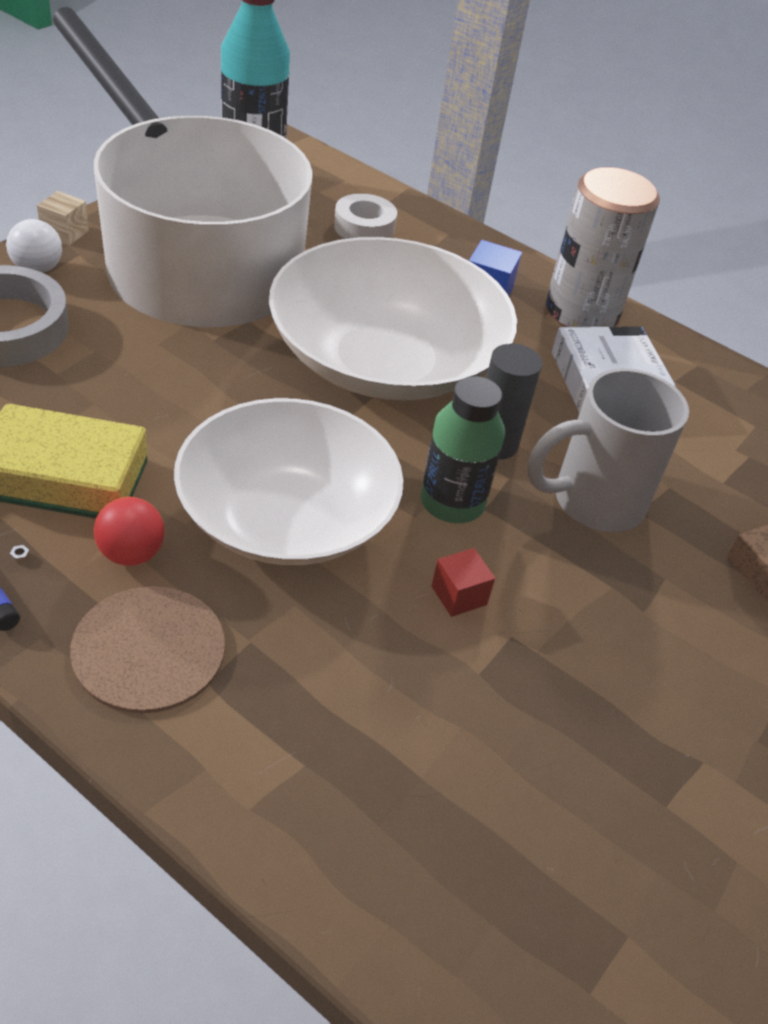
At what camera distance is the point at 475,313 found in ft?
2.77

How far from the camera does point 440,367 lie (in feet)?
2.70

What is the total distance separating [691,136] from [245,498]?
9.985 feet

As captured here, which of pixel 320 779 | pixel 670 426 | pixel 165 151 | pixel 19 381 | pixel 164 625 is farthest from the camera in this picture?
pixel 165 151

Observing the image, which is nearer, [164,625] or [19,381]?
[164,625]

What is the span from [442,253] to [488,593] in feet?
1.09

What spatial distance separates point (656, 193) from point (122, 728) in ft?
1.88

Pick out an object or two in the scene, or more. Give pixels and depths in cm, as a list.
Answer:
- nut (17, 551): 64.9 cm
- can (601, 248): 82.3 cm

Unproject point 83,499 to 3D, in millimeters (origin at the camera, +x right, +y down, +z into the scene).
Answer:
(-193, -8, 665)

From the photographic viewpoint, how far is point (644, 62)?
366.0cm

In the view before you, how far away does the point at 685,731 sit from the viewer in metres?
0.62

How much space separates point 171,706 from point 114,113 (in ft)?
9.06

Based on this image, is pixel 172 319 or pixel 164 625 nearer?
pixel 164 625

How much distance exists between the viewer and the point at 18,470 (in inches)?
25.83

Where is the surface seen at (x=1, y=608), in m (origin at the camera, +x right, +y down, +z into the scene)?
(-0.223, 0.056, 0.603)

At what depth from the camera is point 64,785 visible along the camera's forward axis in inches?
60.23

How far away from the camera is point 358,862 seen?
0.54m

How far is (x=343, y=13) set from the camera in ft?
11.98
